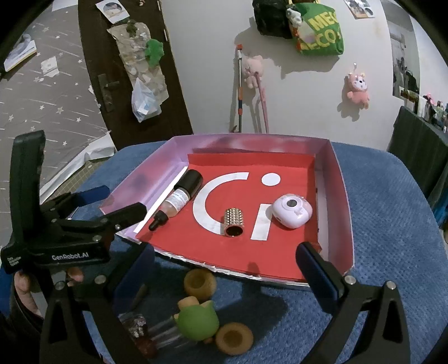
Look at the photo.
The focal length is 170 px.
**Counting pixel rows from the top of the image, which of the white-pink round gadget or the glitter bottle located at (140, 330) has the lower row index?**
The white-pink round gadget

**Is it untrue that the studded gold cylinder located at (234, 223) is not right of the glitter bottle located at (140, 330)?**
Yes

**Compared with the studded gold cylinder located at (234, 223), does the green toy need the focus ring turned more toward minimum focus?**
Yes

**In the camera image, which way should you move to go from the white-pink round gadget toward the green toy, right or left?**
Left

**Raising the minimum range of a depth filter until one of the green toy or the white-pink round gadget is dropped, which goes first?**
The green toy

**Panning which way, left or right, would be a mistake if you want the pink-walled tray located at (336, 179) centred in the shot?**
Left

